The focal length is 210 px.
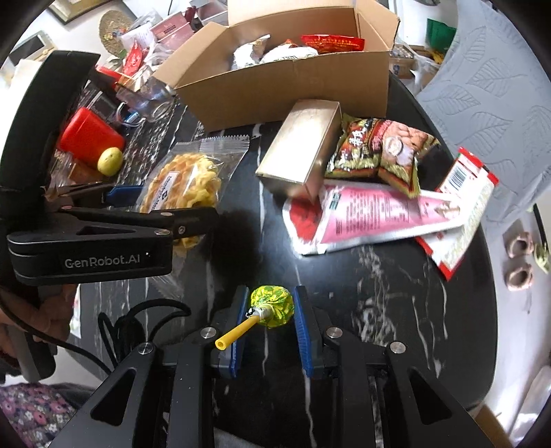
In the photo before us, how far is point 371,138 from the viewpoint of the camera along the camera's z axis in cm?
14.5

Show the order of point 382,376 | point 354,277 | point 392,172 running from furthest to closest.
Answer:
point 354,277 > point 392,172 > point 382,376

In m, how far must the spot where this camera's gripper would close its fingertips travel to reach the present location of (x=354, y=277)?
0.069

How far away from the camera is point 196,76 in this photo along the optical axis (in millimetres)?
216

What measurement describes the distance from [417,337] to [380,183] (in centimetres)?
13.1

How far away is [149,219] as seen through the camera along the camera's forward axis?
3.55 inches

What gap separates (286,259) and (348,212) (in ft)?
0.211

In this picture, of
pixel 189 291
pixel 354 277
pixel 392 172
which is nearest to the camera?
pixel 392 172

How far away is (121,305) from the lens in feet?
0.741

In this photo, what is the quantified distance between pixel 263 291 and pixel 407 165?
0.433ft

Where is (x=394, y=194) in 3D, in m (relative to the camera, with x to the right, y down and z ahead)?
(0.100, -0.033, 0.149)

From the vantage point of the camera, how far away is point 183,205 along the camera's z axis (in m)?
0.134

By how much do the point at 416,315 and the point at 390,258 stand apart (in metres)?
0.053

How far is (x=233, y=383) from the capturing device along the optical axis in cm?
15.6

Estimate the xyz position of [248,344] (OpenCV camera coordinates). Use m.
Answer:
(-0.019, 0.093, 0.164)

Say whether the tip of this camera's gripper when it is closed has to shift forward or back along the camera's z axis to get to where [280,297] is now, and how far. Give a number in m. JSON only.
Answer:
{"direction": "back", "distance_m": 0.020}

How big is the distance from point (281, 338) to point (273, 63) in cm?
23.9

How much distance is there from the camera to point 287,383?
0.471 ft

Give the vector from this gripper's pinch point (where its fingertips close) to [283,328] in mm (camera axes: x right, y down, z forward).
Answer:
(9, 39, 31)

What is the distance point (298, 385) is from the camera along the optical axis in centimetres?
14.1

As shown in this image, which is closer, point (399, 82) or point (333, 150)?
point (333, 150)

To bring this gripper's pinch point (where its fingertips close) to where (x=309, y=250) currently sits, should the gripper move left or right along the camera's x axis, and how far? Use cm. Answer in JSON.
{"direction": "right", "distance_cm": 3.0}

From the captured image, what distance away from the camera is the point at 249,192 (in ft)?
0.689

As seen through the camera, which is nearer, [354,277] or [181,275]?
[354,277]

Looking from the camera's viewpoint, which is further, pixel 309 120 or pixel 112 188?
pixel 309 120

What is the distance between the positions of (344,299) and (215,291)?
0.114 meters

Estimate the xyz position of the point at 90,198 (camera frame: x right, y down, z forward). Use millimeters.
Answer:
(-141, -29, 119)
